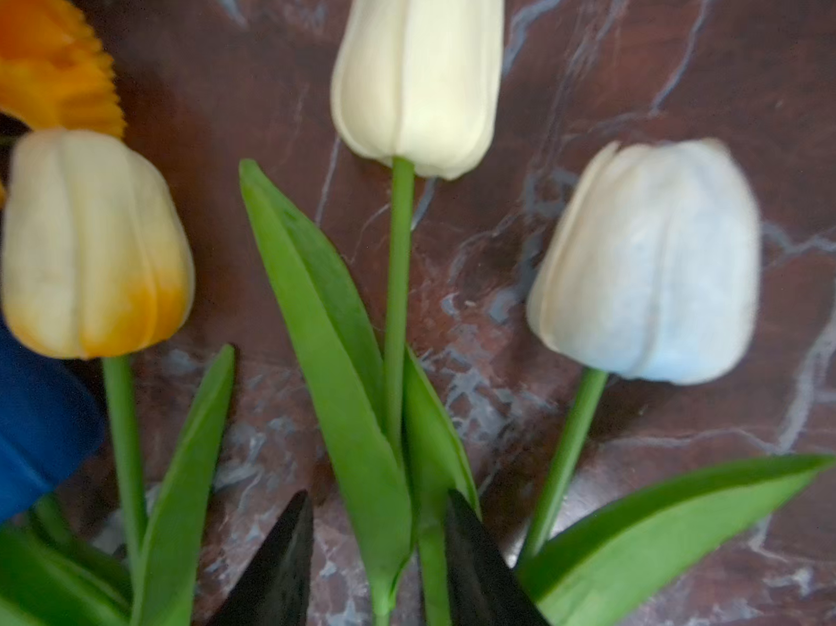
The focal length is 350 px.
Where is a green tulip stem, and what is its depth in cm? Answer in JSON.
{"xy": [395, 282], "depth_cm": 7.8}
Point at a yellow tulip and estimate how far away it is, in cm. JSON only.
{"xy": [95, 267], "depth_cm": 6.9}
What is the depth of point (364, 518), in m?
0.085
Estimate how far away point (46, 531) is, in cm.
9.1
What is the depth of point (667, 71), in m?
0.084
